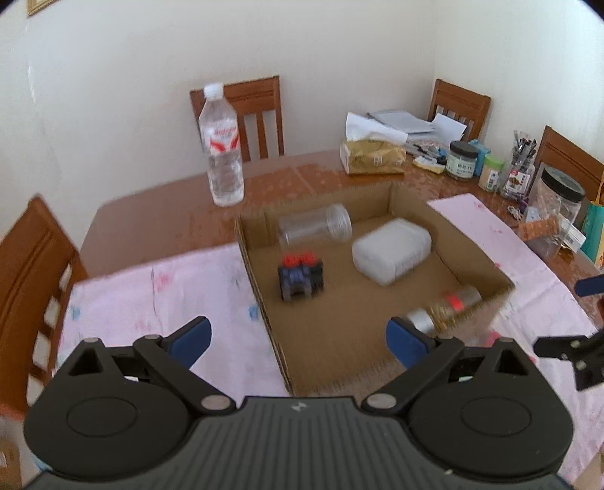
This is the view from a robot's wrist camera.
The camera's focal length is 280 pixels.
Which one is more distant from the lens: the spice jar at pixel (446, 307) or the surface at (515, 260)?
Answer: the surface at (515, 260)
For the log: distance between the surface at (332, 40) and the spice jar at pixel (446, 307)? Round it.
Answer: approx. 51 inches
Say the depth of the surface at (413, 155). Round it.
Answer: approx. 25 inches
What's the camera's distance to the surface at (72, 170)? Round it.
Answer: approx. 38 inches
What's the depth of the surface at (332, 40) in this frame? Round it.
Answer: approx. 40 inches
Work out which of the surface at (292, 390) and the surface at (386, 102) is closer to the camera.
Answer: the surface at (292, 390)
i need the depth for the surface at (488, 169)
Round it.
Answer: approx. 20 inches
